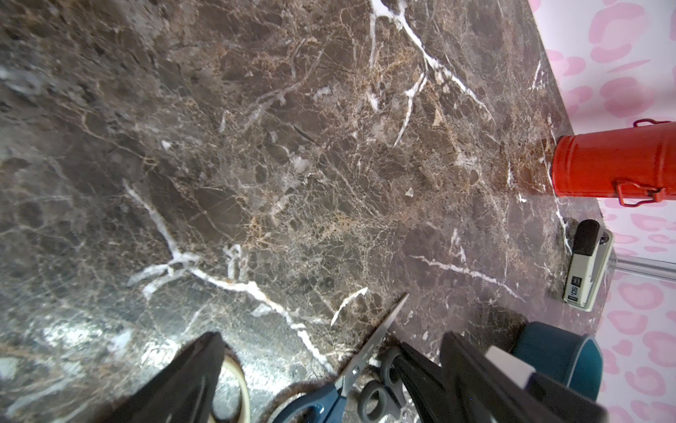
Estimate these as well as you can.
Q: Along the approach direction, how far must the gripper still advance to reach the black-handled scissors @ (x=386, y=392) in cm? Answer in a sentence.
A: I'd say 6.0 cm.
Q: By how much should the gripper move forward to bring its tips level with the navy-handled scissors @ (x=325, y=403) in cm? Tell me briefly.
A: About 3.9 cm, forward only.
Q: do i go right to grab the black-handled scissors @ (x=386, y=392)? (Y/N)
A: Y.
Q: Compute the x-y correction (gripper frame, no approach) needed to point the gripper at the navy-handled scissors @ (x=325, y=403). Give it in cm. Answer in a sentence.
A: Go 0.4 cm left and 11.9 cm down.
Q: Work out whether, in its camera frame, the gripper shifts up or down to point straight at the black-handled scissors @ (x=386, y=392). Tell me briefly.
A: Needs to go down.
